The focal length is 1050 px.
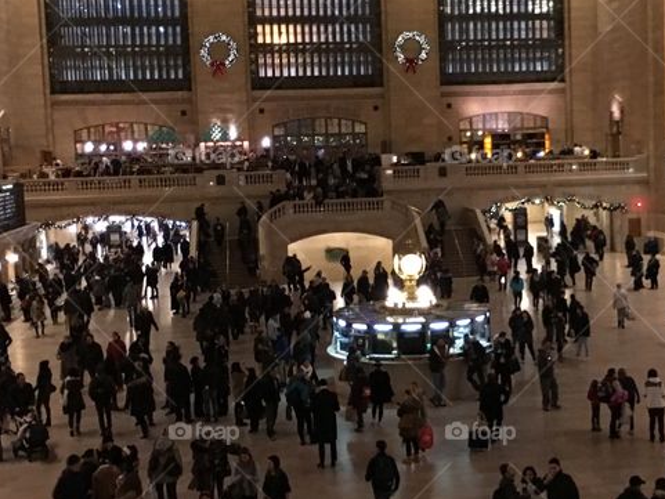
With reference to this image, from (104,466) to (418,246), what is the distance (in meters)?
18.2

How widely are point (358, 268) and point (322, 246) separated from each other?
3707 millimetres

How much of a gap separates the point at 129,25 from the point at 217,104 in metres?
4.64

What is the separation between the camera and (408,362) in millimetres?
16956

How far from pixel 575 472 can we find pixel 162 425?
247 inches

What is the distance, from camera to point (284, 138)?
1700 inches

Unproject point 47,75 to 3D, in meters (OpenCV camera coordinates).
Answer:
(-10.82, -6.69, 41.78)

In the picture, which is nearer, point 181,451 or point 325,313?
point 181,451

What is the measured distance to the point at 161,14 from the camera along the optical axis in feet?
139

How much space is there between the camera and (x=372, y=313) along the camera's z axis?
18.3 m

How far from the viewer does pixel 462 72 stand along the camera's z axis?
43.6 metres

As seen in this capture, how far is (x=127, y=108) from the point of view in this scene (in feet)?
139

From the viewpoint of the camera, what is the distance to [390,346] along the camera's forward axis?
689 inches

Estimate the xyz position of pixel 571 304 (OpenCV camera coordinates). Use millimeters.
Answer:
(4329, 1005, 18729)

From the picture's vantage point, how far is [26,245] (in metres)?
30.7

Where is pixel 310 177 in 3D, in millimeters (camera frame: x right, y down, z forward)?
(-696, -2360, 34761)

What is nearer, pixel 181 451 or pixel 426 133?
pixel 181 451

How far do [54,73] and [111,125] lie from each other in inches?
112

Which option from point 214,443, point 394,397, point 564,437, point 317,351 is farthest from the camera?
point 317,351

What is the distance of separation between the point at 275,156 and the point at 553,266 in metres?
15.3

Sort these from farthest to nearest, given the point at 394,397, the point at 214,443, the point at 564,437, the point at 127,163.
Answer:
the point at 127,163, the point at 394,397, the point at 564,437, the point at 214,443

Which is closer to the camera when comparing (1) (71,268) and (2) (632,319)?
(2) (632,319)

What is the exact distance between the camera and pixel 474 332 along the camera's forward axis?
1757 centimetres
